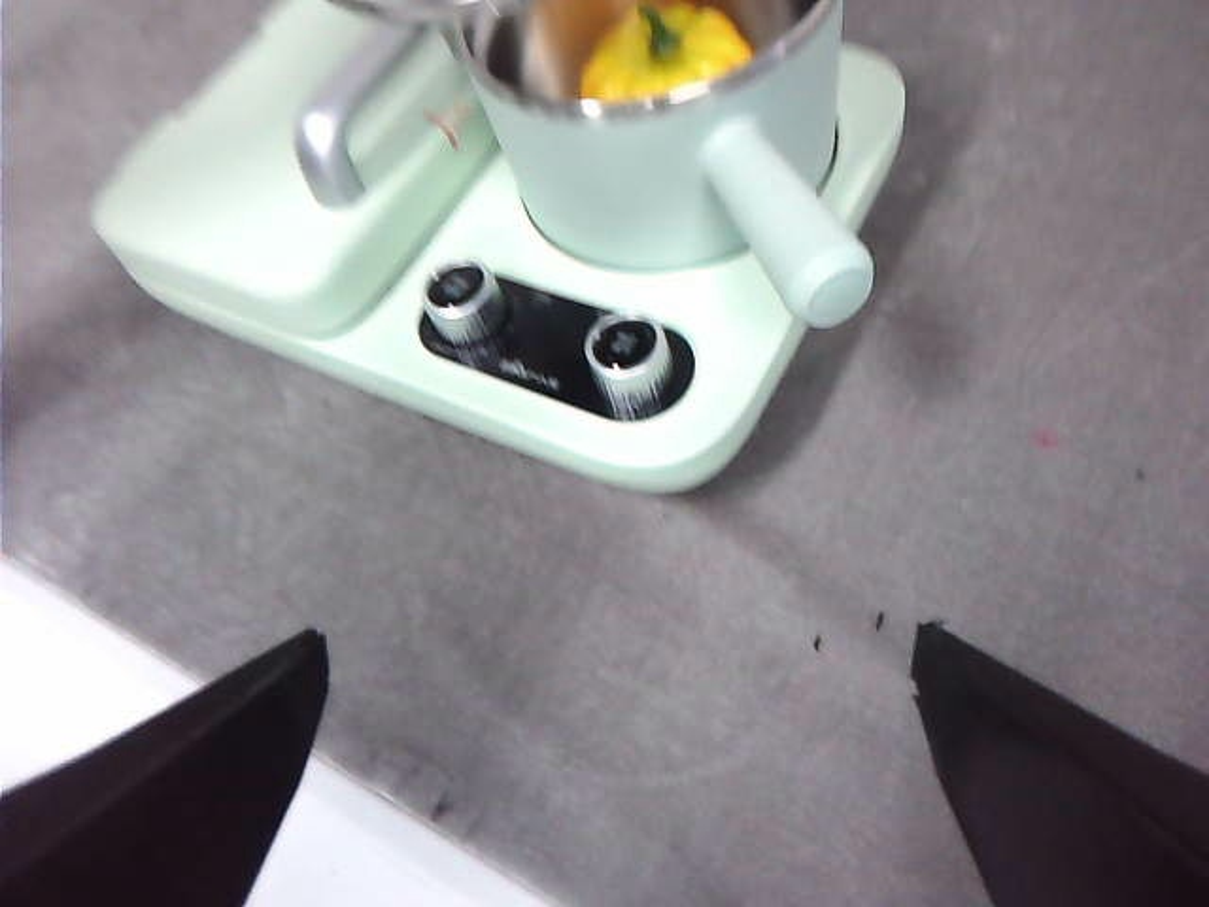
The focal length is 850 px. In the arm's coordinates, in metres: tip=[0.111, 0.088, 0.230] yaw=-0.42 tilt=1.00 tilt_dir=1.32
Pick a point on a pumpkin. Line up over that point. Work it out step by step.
Pumpkin: pixel (665, 50)
Where the gripper would land: (774, 888)
Error right in the image ≈ -0.002 m
Error up in the image ≈ 0.293 m
Image right, in the arm's axes = (cos(yaw), sin(yaw)) = (cos(-0.42), sin(-0.42)) = (0.913, -0.408)
Image up, in the arm's axes = (-sin(yaw), cos(yaw)) = (0.408, 0.913)
Move = error right × image right + error up × image up = -0.002 × (0.913, -0.408) + 0.293 × (0.408, 0.913) = (0.118, 0.268) m
New position = tip + move = (0.111, 0.088) + (0.118, 0.268) = (0.229, 0.356) m
Length of the move = √(0.118² + 0.268²) = 0.293 m
Lined up to begin with (within 0.02 m)? 0.293 ≥ 0.02, so no
